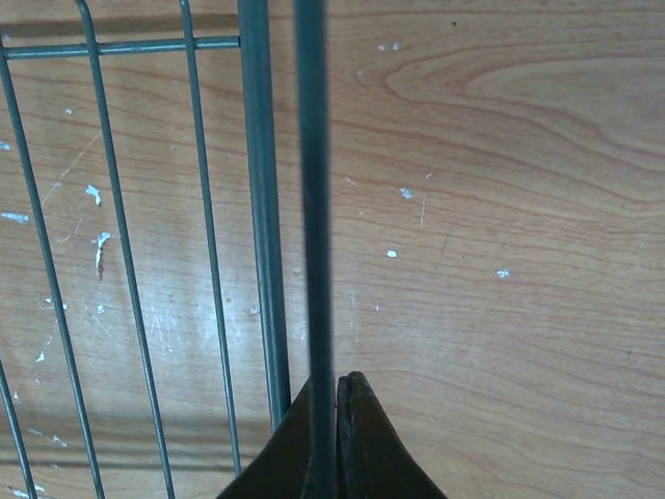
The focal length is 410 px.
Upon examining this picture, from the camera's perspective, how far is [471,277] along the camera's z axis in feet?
0.505

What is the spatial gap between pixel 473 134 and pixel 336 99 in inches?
1.88

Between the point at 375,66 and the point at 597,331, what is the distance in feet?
0.432

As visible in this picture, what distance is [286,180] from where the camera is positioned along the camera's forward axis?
14.6cm

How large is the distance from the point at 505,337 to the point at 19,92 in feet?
0.659

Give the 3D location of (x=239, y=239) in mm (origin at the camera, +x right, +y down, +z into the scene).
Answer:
(-35, -3, 154)

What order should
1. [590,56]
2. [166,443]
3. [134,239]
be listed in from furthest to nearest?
1. [166,443]
2. [134,239]
3. [590,56]

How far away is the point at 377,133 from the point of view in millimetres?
139

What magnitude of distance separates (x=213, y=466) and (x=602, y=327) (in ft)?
0.592

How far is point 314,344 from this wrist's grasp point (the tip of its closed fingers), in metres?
0.072

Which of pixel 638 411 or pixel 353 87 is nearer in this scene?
pixel 353 87

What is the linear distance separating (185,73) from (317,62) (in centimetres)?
4.5

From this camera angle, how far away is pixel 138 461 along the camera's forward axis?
19.3 cm

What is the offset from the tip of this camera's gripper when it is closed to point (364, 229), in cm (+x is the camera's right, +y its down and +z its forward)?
(1.0, -3.9, 5.4)

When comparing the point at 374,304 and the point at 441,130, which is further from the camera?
the point at 374,304

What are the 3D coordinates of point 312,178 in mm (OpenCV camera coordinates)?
(-7, -25, 145)

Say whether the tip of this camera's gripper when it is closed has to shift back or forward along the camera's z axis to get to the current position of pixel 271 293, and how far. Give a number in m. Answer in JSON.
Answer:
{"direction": "forward", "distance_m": 0.063}

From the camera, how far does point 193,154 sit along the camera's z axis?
14.4cm

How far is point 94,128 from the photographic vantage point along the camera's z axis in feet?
0.469

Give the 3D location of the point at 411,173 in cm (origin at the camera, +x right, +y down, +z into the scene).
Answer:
(2.8, -2.6, 14.3)

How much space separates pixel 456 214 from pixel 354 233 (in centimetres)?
3.7

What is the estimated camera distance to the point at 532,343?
0.162 m

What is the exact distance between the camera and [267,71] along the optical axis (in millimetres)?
134

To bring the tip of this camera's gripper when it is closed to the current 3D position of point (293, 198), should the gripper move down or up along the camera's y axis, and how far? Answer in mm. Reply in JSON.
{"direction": "up", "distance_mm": 50}

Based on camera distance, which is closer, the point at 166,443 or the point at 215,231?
the point at 215,231

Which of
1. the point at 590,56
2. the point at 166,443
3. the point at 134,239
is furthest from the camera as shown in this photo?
the point at 166,443

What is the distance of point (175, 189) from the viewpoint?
0.488 feet
